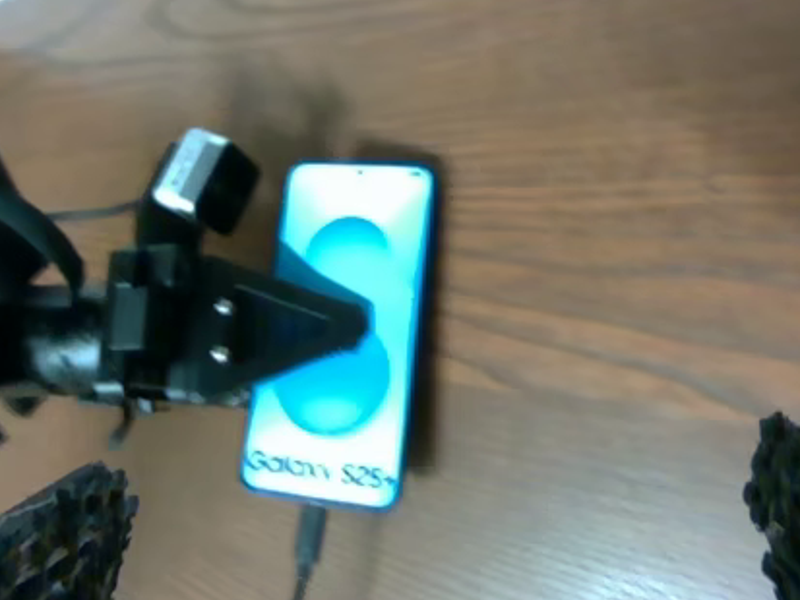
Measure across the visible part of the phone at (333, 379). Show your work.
Actual size ≈ 16.4 cm
Edges: (317, 500), (364, 163)
Size in the image = √((364 − 317)² + (500 − 163)²) = 340 px
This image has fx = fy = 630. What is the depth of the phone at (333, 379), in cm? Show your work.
Depth = focal length × actual size ÷ size in the image = 630 × 16.4 ÷ 340 = 30.4 cm
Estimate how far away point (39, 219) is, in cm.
27.7
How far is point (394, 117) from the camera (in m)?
0.331
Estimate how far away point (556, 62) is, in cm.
28.0
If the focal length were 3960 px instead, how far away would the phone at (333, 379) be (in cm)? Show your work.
Depth = focal length × actual size ÷ size in the image = 3960 × 16.4 ÷ 340 = 191.0 cm
